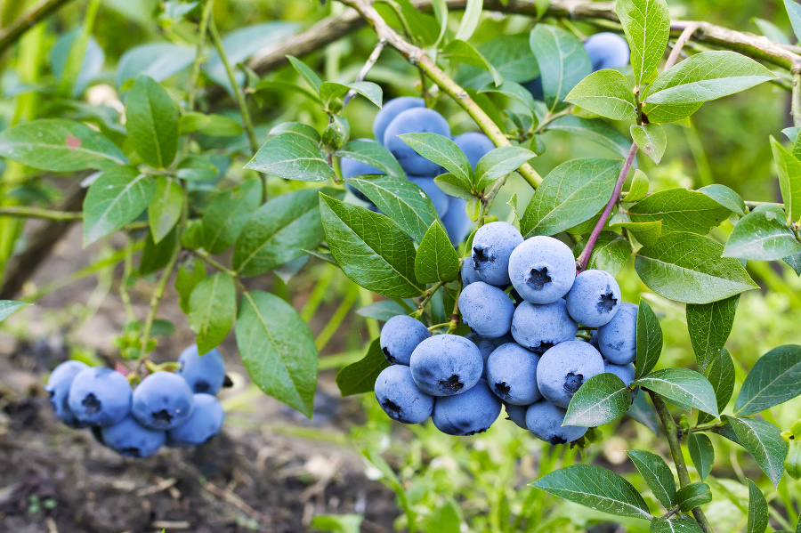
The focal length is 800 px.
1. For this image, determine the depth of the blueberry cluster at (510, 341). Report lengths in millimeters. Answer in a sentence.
The camera is separated from the blueberry cluster at (510, 341) by 193 mm.
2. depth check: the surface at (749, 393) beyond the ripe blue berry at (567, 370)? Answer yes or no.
yes
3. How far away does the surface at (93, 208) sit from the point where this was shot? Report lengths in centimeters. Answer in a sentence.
The surface at (93, 208) is at a depth of 24.3 cm.
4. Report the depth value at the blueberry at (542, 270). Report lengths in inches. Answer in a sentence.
The blueberry at (542, 270) has a depth from the camera of 6.9 in.
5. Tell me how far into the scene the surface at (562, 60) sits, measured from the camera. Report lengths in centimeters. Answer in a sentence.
Along the camera's viewing axis, the surface at (562, 60) is 26.5 cm out.
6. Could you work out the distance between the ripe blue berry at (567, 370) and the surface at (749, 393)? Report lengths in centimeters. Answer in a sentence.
The real-world distance between the ripe blue berry at (567, 370) and the surface at (749, 393) is approximately 7.1 cm.
